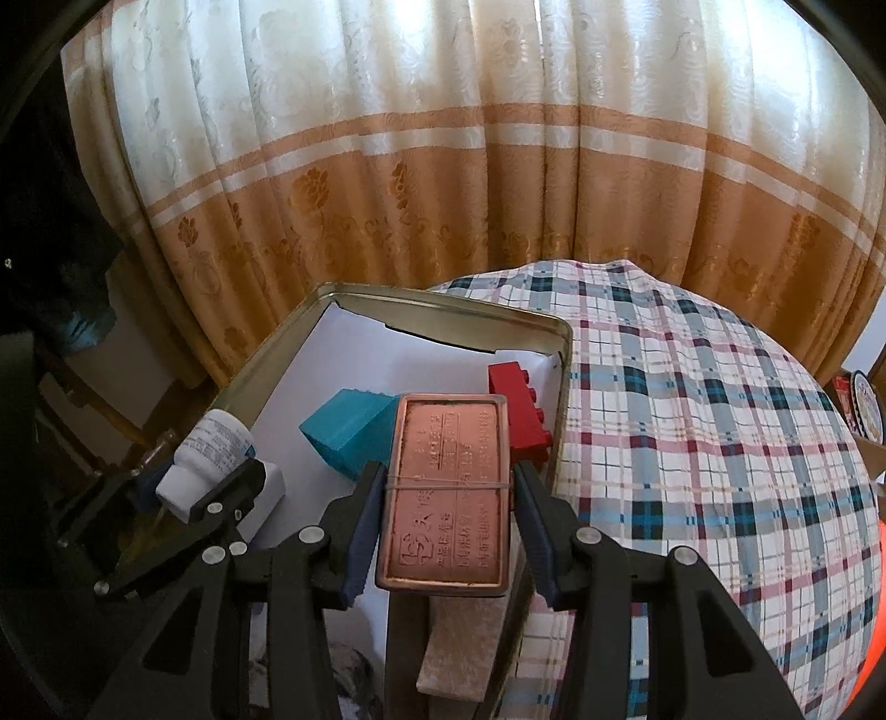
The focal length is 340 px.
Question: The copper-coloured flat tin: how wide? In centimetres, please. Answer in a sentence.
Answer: From the image, the width of the copper-coloured flat tin is estimated at 4cm.

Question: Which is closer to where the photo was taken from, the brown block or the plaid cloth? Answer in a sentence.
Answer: In the depth comparison of the brown block and the plaid cloth, the closer one is the brown block.

